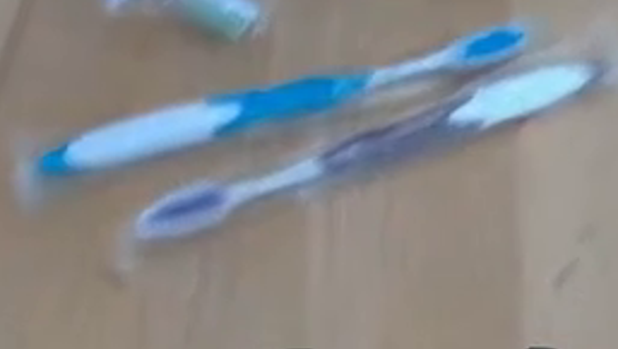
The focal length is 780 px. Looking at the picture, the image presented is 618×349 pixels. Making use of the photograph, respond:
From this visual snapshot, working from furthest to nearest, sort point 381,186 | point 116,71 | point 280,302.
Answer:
point 116,71
point 381,186
point 280,302

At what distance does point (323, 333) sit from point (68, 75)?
0.14m

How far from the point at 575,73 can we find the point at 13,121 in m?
0.21

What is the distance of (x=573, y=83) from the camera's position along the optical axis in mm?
295

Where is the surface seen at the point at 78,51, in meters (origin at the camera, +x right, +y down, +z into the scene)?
(-0.086, -0.045, 0.299)

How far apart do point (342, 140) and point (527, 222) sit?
71 millimetres

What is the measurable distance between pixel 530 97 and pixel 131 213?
151mm

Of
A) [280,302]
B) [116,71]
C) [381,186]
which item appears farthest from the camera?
[116,71]

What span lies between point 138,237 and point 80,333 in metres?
0.04

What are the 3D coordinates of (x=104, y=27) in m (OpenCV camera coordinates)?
(-0.078, -0.055, 0.305)

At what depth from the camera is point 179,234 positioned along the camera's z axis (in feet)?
0.84

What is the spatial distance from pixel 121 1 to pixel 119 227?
89 millimetres

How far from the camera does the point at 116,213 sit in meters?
0.26

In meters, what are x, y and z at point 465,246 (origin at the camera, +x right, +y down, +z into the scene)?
(0.053, 0.024, 0.257)

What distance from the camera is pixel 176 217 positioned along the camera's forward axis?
0.26 m

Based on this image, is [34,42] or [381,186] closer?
[381,186]

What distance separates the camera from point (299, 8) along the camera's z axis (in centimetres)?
31.5

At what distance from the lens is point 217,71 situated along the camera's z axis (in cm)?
29.5

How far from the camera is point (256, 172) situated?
0.888 feet

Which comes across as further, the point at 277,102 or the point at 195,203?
the point at 277,102

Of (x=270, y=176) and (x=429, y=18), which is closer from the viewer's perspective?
(x=270, y=176)

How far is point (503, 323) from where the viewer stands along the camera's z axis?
242 millimetres

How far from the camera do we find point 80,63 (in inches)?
11.62
